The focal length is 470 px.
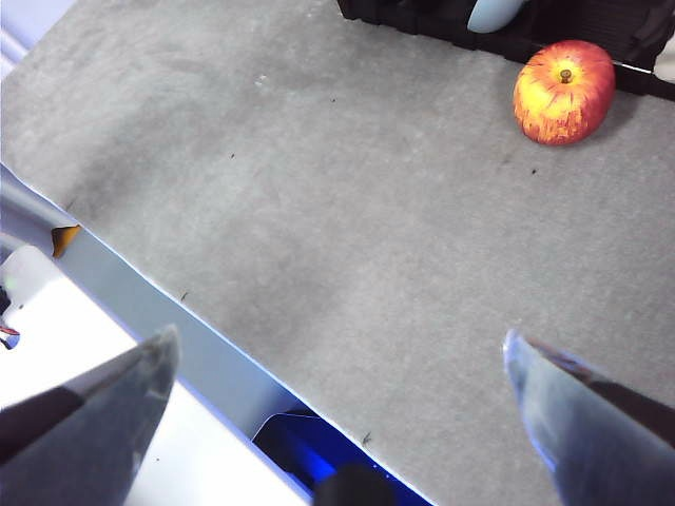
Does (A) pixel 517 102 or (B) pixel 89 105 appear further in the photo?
(B) pixel 89 105

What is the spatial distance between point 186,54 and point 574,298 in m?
0.535

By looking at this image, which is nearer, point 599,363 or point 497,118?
point 599,363

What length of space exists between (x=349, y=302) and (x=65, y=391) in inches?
12.05

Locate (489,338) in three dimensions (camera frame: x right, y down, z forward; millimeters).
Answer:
(104, 64, 346)

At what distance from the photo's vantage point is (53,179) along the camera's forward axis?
1.921 ft

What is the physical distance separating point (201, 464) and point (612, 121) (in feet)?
1.396

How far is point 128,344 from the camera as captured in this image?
447 mm

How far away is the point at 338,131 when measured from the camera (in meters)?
0.473

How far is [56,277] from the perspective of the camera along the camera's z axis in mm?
515

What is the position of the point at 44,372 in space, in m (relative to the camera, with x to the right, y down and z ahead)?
(-0.292, 0.118, 0.464)

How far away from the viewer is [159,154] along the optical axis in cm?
54.3

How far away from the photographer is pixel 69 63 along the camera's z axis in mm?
688

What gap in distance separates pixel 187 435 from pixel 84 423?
1.093ft

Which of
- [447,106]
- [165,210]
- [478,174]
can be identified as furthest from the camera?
[165,210]

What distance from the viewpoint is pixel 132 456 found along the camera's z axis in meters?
0.106

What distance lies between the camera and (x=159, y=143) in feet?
1.809
